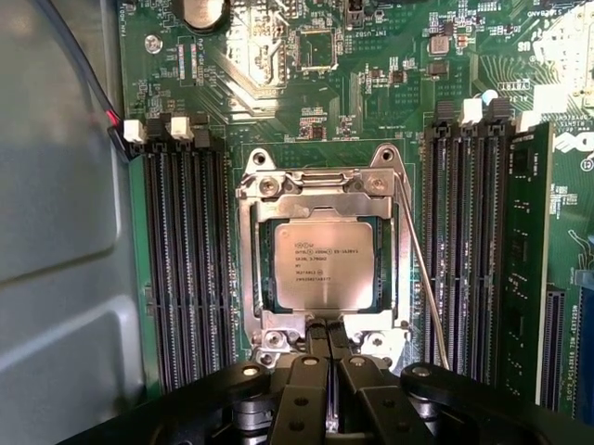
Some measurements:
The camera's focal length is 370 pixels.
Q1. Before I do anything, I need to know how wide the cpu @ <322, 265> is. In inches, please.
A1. around 1.7 inches

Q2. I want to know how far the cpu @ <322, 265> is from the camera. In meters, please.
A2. around 0.159 meters

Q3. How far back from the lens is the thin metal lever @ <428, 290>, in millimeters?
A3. around 161 millimeters

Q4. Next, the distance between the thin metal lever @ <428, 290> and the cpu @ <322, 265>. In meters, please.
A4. around 0.048 meters

